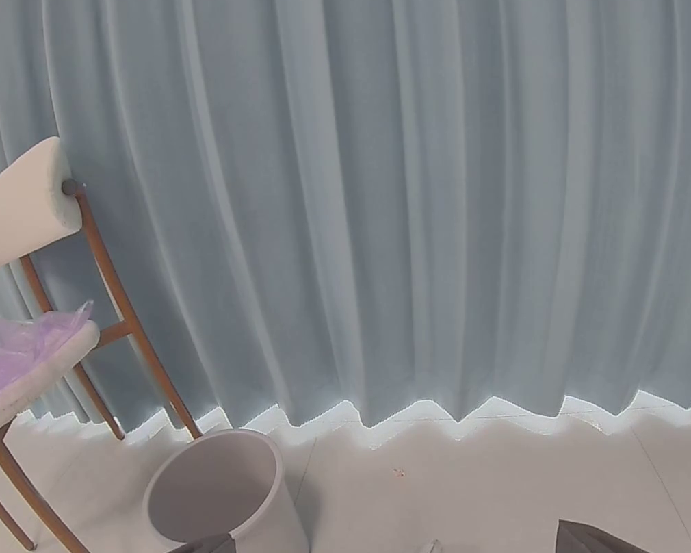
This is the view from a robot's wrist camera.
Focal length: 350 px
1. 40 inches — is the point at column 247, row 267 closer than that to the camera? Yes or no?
yes
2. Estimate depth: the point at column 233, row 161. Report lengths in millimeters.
673 millimeters
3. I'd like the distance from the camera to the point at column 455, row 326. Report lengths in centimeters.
72.1 centimeters
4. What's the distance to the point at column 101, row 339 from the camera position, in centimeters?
70.5 centimeters
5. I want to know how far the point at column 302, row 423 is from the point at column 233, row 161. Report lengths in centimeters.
61.7 centimeters
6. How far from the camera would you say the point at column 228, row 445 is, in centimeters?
55.5 centimeters
